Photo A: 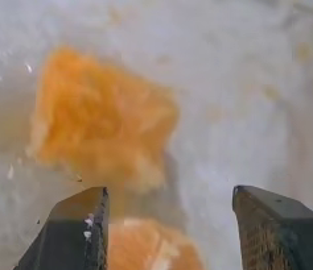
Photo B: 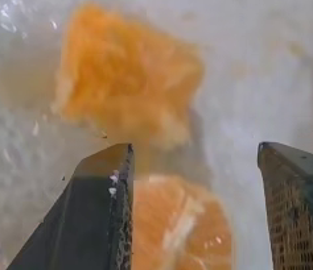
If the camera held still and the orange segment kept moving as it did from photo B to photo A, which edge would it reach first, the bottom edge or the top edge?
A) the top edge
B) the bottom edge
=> B)
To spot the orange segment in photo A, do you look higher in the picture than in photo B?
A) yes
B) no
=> B)
